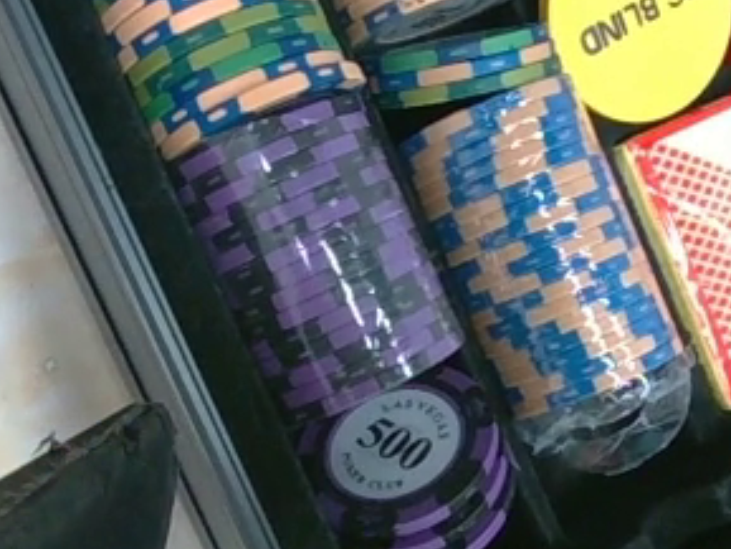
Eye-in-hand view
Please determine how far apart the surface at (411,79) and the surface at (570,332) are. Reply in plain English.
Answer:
Somewhere around 5.6 centimetres.
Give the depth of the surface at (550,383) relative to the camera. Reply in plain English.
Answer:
Its depth is about 20.8 centimetres.
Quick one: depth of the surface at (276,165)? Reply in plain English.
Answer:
18.7 centimetres from the camera.
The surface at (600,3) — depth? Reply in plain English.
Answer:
Somewhere near 22.7 centimetres.
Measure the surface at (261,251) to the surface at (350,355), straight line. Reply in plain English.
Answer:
Looks like 2.3 centimetres.
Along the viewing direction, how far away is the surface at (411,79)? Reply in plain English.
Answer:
That's 20.6 centimetres.
